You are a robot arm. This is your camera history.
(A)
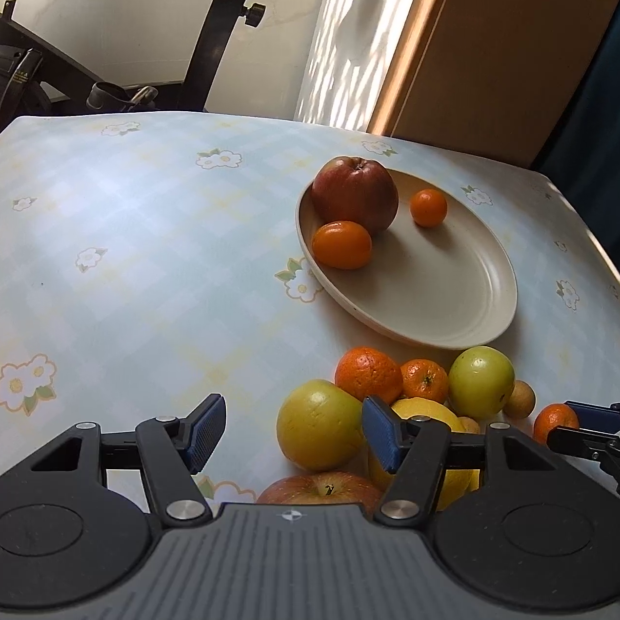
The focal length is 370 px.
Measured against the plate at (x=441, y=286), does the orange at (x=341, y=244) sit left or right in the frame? left
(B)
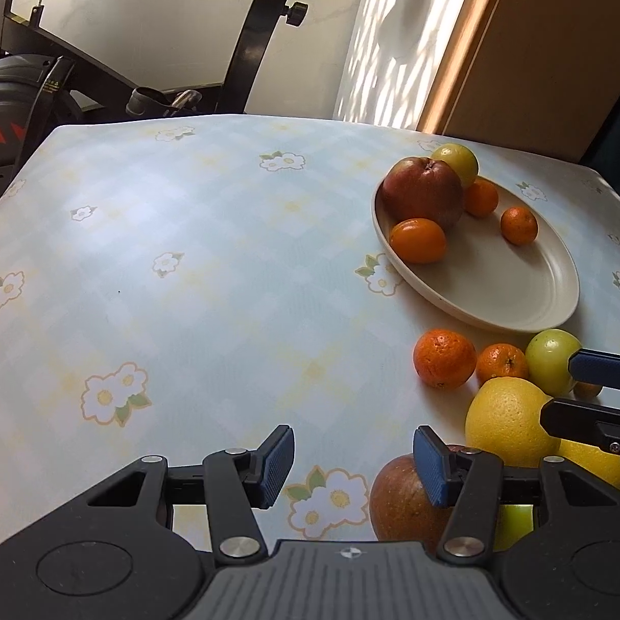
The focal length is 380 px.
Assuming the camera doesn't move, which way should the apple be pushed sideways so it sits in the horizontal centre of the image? left
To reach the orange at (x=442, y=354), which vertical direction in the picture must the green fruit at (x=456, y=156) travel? down
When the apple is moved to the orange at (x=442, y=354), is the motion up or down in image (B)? down
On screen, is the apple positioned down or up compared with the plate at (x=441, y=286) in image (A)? up
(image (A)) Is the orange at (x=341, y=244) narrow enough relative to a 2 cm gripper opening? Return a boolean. False
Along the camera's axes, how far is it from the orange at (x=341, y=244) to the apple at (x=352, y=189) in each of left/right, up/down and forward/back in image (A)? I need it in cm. 1.0 right, then 4.3 up, then 0.6 forward
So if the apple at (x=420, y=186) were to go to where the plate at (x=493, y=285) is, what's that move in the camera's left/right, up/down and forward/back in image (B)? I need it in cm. 6.5 right, then 7.2 down, then 2.7 forward
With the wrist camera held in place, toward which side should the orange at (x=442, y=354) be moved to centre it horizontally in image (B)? left
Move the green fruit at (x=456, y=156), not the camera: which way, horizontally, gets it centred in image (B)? left
